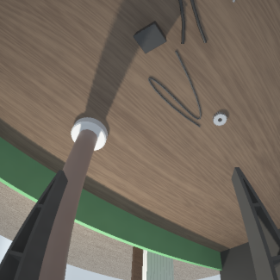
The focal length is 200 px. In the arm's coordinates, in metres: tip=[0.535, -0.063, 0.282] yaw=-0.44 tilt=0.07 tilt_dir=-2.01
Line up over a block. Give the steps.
Block: pixel (150, 37)
Going straight down, the gripper lands at: (156, 48)
Error right in the picture ≈ -0.007 m
Error up in the picture ≈ 0.032 m
Picture right, in the arm's axes = (cos(yaw), sin(yaw)) = (cos(-0.44), sin(-0.44)) = (0.905, -0.426)
Picture up, in the arm's axes = (-sin(yaw), cos(yaw)) = (0.426, 0.905)
Move = error right * picture right + error up * picture up = -0.007 * (0.905, -0.426) + 0.032 * (0.426, 0.905) = (0.007, 0.032) m
Target = tip + move = (0.535, -0.063) + (0.007, 0.032) = (0.542, -0.031) m
Distance to move = sqrt(0.007^2 + 0.032^2) = 0.033 m
Already lined up (within 0.02 m)? 0.033 >= 0.02, so no
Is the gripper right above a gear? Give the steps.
Gear: pixel (217, 117)
Going straight down, the gripper lands at: (156, 48)
Error right in the picture ≈ 0.134 m
Error up in the picture ≈ -0.151 m
Picture right, in the arm's axes = (cos(yaw), sin(yaw)) = (cos(-0.44), sin(-0.44)) = (0.905, -0.426)
Picture up, in the arm's axes = (-sin(yaw), cos(yaw)) = (0.426, 0.905)
Move = error right * picture right + error up * picture up = 0.134 * (0.905, -0.426) + (-0.151) * (0.426, 0.905) = (0.057, -0.194) m
Target = tip + move = (0.535, -0.063) + (0.057, -0.194) = (0.592, -0.257) m
Distance to move = sqrt(0.057^2 + (-0.194)^2) = 0.202 m
Lined up (within 0.02 m)? 0.202 >= 0.02, so no
